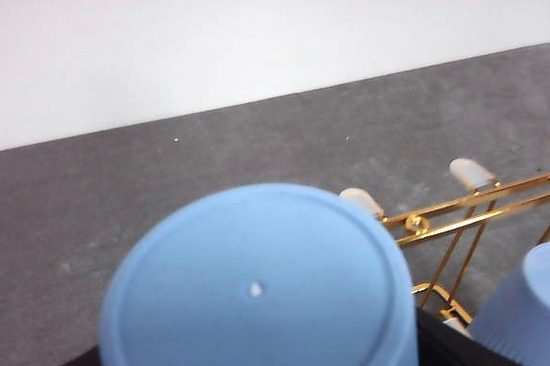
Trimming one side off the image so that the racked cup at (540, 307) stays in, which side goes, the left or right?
Left

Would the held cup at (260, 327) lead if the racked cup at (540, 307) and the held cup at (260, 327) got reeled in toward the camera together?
Yes

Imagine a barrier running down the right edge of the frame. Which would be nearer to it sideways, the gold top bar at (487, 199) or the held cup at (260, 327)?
The gold top bar

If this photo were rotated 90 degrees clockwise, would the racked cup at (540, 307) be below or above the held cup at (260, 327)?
Below

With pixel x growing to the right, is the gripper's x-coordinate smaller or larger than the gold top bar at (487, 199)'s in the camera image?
Smaller

